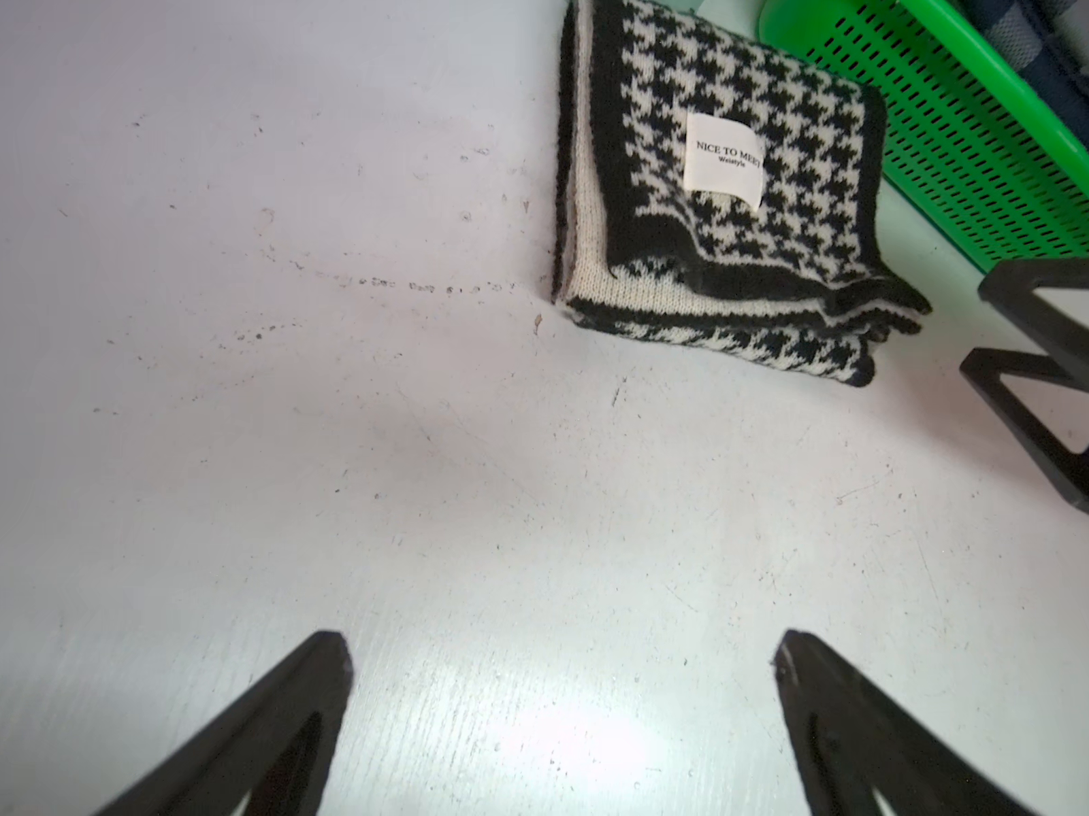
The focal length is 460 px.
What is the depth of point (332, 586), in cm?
19.2
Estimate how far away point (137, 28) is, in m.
0.20
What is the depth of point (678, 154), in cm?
23.1
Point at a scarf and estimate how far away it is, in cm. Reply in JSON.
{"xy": [719, 211], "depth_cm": 23.4}
